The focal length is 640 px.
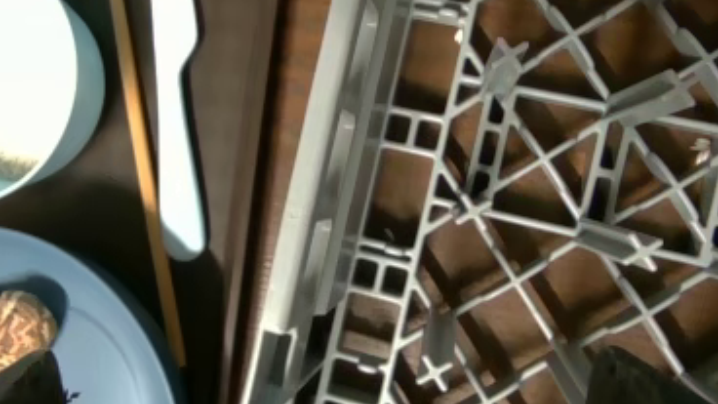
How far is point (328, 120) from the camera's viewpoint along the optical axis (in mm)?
205

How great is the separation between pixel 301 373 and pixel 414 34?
158 millimetres

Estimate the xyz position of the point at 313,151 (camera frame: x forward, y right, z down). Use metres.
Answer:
(0.206, -0.015, -0.017)

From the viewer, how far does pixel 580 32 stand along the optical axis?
10.42 inches

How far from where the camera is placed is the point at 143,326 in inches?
10.70

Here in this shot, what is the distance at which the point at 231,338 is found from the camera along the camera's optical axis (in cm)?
30.6

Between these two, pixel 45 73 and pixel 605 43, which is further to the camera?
pixel 45 73

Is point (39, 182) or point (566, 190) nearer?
point (566, 190)

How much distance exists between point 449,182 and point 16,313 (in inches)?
8.66

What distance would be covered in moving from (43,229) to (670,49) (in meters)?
0.315

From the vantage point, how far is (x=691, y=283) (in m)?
0.268

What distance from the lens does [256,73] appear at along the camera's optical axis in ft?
0.997

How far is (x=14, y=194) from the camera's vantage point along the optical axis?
0.329m

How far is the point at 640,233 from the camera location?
0.276 meters

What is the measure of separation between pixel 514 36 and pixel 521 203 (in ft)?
0.247

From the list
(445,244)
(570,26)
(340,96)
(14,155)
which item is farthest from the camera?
(14,155)

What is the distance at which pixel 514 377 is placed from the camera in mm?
285

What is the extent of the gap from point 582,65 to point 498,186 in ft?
0.207

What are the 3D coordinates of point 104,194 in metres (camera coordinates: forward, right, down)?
(0.320, -0.131, -0.004)

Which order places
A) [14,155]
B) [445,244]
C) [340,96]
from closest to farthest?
[340,96], [445,244], [14,155]

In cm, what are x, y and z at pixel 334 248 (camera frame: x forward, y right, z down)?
(25.0, -1.0, 1.8)

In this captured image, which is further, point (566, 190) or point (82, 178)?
point (82, 178)

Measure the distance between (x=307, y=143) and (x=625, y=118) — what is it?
140 millimetres
